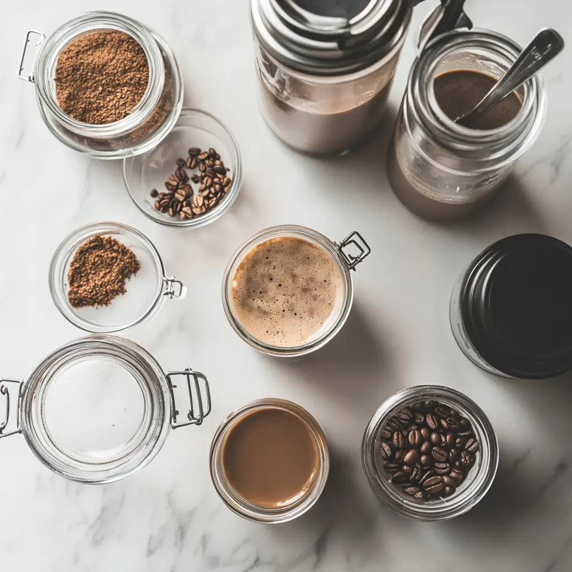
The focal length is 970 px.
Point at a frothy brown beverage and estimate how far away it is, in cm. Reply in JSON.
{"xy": [286, 291], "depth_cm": 62.5}
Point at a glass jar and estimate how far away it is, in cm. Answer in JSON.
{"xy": [453, 148], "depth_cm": 54.0}
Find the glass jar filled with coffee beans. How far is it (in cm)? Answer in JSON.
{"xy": [429, 453], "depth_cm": 60.9}
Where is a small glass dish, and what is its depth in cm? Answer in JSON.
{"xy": [136, 286], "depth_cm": 66.5}
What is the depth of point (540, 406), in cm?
64.3
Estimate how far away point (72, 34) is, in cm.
63.3
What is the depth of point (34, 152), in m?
0.67
